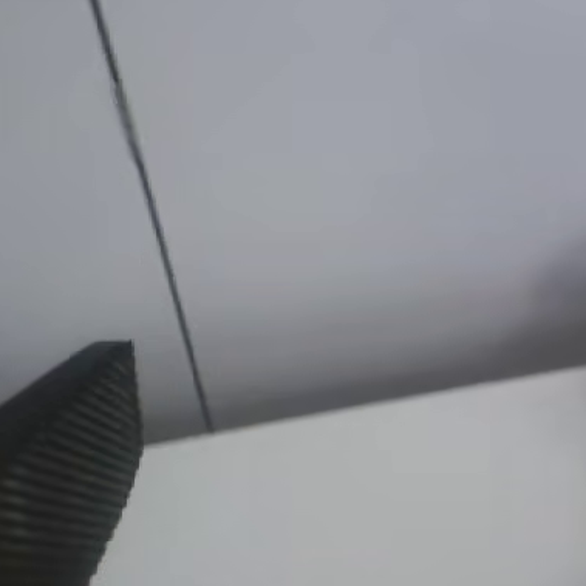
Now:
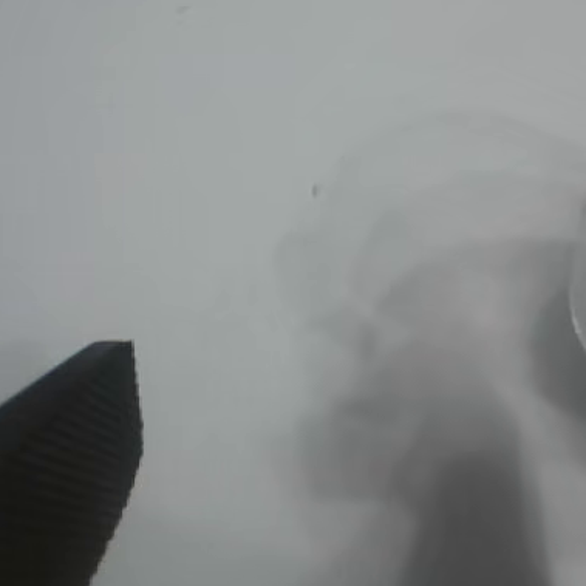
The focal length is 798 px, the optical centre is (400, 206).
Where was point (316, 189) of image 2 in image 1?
out of view
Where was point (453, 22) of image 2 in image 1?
out of view
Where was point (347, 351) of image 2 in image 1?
out of view
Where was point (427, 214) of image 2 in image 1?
out of view
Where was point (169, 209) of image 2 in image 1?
out of view
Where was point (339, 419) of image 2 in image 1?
out of view
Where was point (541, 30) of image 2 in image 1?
out of view
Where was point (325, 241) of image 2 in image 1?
out of view
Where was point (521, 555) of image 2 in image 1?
out of view
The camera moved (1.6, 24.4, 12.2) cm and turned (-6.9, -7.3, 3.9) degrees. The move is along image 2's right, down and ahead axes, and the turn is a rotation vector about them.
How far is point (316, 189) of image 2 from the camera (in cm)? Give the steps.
In image 1: out of view, so can't triangulate
Depth ≈ 22.0 cm
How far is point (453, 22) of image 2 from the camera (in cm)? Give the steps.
In image 1: out of view, so can't triangulate
Depth ≈ 26.4 cm
